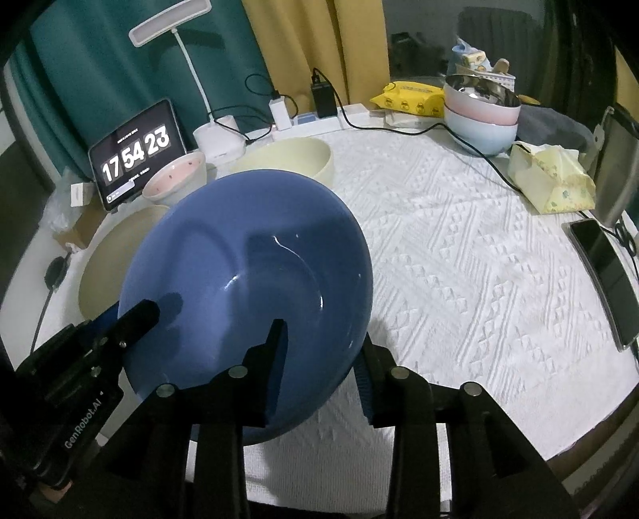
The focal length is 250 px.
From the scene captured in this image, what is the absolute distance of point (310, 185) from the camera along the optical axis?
142 millimetres

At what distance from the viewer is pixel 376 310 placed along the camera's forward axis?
0.189 metres

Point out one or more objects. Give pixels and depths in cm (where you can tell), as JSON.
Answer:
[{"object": "white patterned tablecloth", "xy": [459, 280], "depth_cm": 18.5}, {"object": "tissue pack", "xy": [551, 184]}, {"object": "yellow wipes pack", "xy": [411, 100], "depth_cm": 33.7}, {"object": "phone", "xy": [607, 276]}]

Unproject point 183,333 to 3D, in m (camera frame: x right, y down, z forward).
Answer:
(-0.097, 0.053, 0.154)

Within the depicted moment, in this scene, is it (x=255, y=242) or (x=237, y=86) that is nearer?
(x=255, y=242)

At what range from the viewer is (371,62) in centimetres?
34.2

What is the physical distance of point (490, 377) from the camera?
0.130 metres

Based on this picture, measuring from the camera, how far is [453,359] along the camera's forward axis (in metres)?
0.148

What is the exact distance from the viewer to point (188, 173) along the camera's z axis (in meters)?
0.372

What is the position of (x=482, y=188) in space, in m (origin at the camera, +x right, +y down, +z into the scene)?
(0.202, -0.087, 0.241)

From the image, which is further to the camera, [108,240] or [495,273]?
[108,240]

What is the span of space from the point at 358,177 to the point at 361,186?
0.020 meters

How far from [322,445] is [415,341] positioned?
10.1 cm

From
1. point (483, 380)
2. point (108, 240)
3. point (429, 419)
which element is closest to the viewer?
point (429, 419)

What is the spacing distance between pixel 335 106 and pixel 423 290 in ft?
1.189

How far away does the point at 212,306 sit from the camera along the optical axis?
0.572 feet

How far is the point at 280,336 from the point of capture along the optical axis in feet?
0.328

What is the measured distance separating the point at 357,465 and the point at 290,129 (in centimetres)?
47.3
